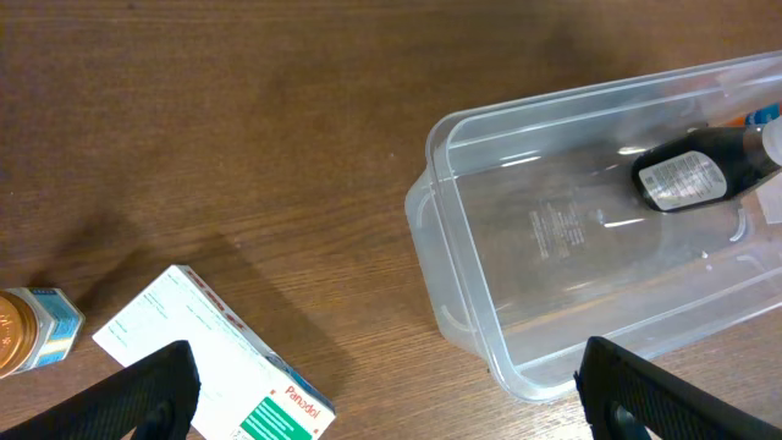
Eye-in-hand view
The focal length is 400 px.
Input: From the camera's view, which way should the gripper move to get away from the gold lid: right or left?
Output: Right.
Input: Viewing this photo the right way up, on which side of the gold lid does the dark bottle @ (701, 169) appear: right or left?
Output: Right.
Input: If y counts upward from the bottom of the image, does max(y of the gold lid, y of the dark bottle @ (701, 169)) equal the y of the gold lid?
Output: No.
